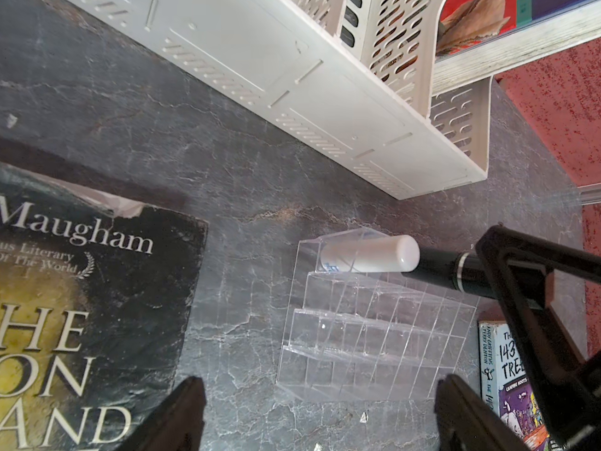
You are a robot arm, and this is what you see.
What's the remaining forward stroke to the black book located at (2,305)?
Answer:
1.3 inches.
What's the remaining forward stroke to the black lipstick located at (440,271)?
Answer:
3.1 inches.
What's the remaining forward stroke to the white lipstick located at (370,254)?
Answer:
3.4 inches.
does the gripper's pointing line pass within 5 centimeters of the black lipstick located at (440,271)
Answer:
No.
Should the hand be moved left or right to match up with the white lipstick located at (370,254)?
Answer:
Right.
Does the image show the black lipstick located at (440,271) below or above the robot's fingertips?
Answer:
Above.
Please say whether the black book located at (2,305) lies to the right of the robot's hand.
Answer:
No.
